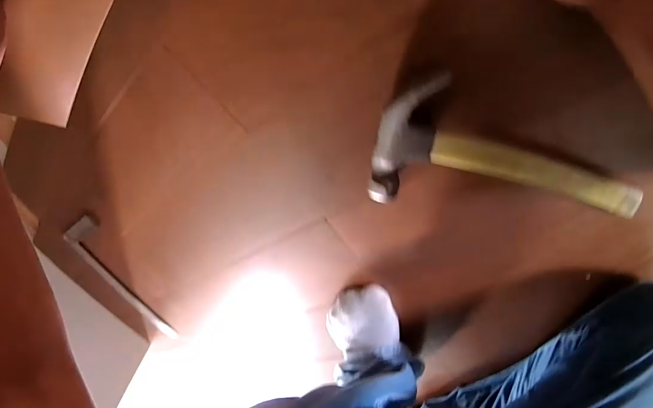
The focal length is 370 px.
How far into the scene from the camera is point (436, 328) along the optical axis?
1.705ft

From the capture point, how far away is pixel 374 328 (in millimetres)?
451

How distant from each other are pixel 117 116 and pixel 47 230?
37.4 cm

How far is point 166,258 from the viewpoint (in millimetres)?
516

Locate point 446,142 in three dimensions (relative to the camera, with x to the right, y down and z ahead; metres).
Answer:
(0.103, -0.053, 0.303)

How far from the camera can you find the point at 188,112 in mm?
353

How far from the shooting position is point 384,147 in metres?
0.307

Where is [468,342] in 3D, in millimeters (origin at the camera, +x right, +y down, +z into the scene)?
(223, 202, 512)

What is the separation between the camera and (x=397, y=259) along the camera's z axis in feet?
1.398

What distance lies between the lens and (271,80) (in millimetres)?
317

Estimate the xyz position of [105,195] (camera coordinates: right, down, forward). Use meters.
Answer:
(-0.304, -0.018, 0.454)

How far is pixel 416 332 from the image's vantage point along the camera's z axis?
1.785ft

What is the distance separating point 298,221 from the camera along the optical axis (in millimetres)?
420
